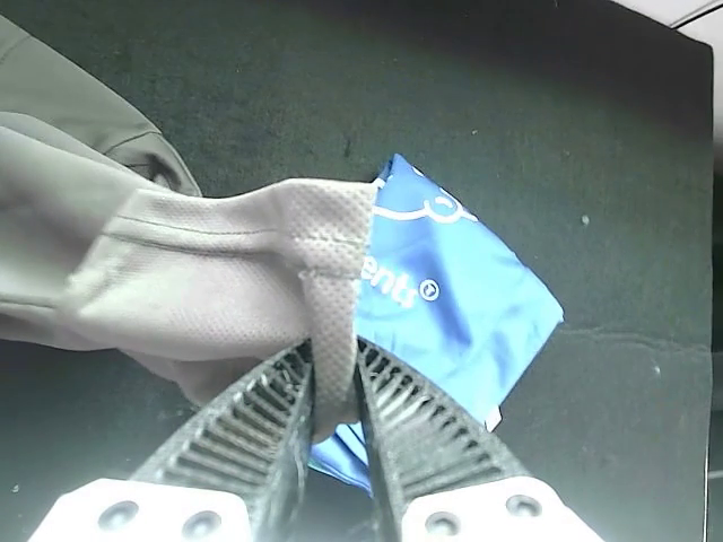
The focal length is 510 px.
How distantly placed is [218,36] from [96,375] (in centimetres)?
23.3

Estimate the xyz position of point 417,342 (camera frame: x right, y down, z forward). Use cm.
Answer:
(3.9, 5.0, 32.8)

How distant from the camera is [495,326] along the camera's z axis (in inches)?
13.44

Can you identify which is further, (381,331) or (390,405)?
(381,331)

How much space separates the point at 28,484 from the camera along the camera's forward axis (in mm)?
277

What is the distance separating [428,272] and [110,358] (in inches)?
7.90

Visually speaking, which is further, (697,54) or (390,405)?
(697,54)

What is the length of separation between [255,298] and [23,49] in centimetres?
27.9

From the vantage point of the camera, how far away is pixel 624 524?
42.1 cm

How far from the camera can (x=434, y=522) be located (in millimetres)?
74

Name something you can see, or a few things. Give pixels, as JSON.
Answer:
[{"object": "crumpled grey mesh shirt", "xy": [202, 294]}]

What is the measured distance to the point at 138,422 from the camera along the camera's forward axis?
29.9 cm

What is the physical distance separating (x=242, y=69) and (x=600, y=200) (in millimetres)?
322

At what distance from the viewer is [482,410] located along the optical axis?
13.22 inches

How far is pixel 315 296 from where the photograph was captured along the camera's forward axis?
0.382ft

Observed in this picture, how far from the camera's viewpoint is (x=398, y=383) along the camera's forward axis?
110mm

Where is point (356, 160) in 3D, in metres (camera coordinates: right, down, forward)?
(0.000, -0.077, 0.377)

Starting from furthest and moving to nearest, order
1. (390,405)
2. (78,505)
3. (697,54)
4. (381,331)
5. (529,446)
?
(697,54)
(529,446)
(381,331)
(390,405)
(78,505)
